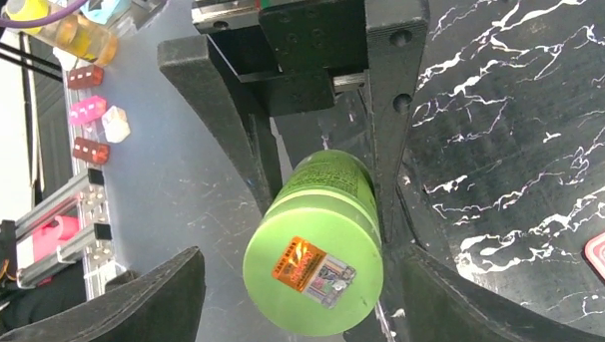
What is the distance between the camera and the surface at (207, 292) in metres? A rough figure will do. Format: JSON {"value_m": 0.61}
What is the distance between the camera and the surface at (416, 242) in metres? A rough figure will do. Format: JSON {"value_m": 0.47}
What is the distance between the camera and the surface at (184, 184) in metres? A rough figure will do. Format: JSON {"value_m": 0.69}
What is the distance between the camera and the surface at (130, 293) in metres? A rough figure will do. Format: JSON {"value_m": 0.10}
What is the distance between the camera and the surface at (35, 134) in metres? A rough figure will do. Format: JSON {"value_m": 2.54}
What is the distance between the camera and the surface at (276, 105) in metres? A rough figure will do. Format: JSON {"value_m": 0.23}
